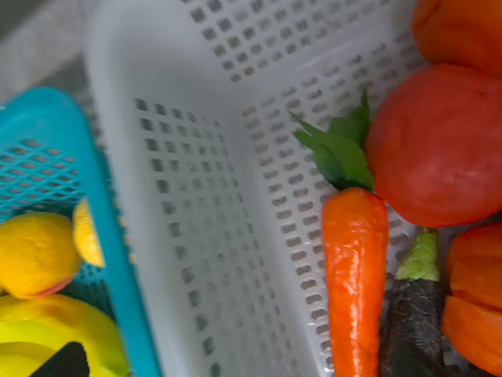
Input: Gripper's leading side when heading for the carrot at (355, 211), camera view: right or left?
A. right
B. left
Output: A. right
Input: With x increasing toward the image's left edge, which of the yellow fruit at (30, 254) or the carrot has the larger x?
A. the yellow fruit
B. the carrot
Output: A. the yellow fruit
